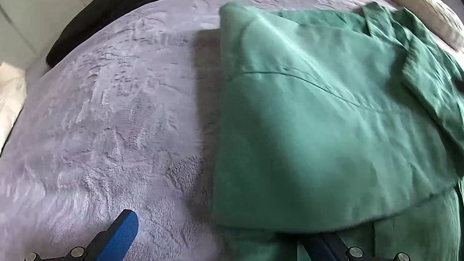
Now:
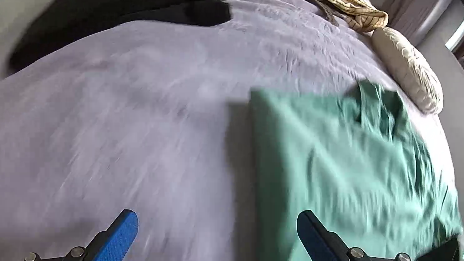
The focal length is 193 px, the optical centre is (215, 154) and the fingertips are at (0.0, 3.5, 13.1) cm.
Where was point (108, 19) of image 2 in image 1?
[124, 9]
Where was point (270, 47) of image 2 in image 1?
out of view
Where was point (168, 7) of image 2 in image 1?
out of view
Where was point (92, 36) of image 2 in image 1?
[112, 22]
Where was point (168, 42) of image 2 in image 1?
[172, 6]
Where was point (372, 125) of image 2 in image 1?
[384, 33]
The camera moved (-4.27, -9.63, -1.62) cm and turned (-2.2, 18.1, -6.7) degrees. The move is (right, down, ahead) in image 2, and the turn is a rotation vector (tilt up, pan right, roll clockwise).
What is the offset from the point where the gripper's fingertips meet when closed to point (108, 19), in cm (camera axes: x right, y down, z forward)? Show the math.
In image 1: (124, 9)
Lens distortion: too large to triangulate
Estimated depth: about 18.4 cm
Right of the camera: about -14.7 cm
Down from the camera: about -18.5 cm
From the fingertips = (right, down, depth) - fingertips = (-14.7, -18.5, 18.4) - (0.0, 3.5, 13.1) = (-14.7, -22.0, 5.3) cm
If I closed now, would that point be between the fingertips? no
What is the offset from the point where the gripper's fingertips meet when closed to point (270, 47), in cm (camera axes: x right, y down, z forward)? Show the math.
In image 1: out of view, so can't triangulate
Estimated depth: about 22.7 cm
Right of the camera: about 7.6 cm
Down from the camera: about -14.8 cm
From the fingertips = (right, down, depth) - fingertips = (7.6, -14.8, 22.7) - (0.0, 3.5, 13.1) = (7.6, -18.3, 9.6) cm
If I closed now, would that point be between the fingertips? no
